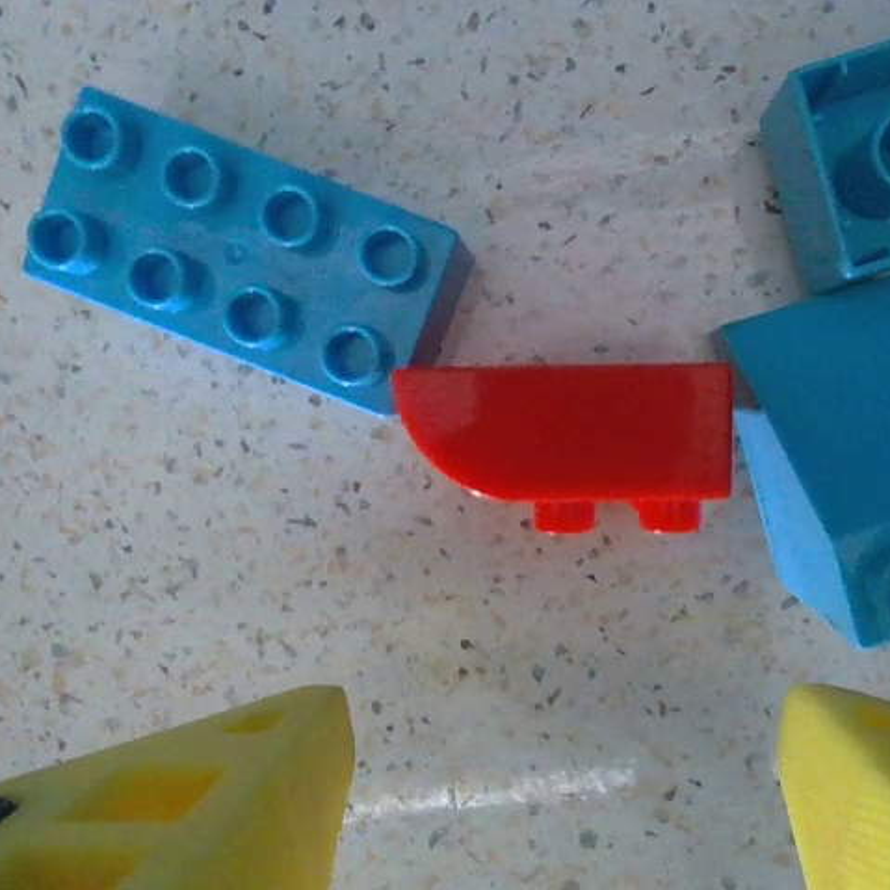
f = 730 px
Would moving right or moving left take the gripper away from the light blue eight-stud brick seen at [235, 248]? right
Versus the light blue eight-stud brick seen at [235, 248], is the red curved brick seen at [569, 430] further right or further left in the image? right
